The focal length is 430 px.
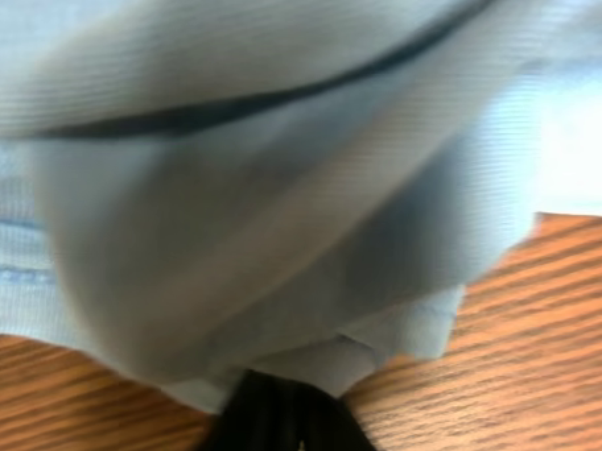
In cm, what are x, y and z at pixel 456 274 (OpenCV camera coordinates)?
(2.9, 0.9, 8.2)

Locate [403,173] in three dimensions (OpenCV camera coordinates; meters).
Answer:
(0.019, -0.010, 0.080)

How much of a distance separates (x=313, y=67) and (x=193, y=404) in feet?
0.244

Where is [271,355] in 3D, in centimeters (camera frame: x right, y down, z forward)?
(-0.6, 2.7, 8.7)

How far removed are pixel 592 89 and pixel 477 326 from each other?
5.2 centimetres

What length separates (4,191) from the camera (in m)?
0.089

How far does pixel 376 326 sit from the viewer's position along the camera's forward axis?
0.088 metres

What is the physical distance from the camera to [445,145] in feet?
0.265

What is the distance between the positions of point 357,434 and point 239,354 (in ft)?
0.103

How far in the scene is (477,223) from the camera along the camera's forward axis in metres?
0.081

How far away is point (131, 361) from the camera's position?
81 mm

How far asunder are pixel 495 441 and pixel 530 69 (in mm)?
80

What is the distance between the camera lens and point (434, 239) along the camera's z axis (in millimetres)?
80

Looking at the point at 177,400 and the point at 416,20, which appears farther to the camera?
the point at 177,400

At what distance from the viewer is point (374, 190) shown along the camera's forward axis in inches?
3.16

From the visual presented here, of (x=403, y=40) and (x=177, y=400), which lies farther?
(x=177, y=400)

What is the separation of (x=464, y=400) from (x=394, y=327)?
0.026 metres

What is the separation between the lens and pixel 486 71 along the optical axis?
3.10 inches

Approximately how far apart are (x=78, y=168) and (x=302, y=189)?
0.045 metres

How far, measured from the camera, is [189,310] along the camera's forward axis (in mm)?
80
